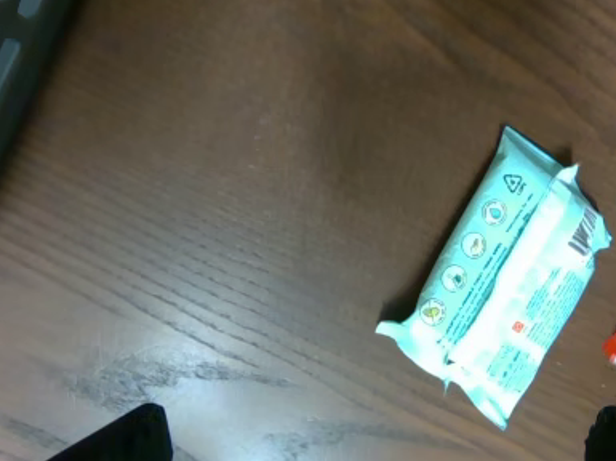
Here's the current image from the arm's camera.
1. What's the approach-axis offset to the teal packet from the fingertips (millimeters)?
about 154mm
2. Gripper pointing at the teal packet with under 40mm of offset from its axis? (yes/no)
no
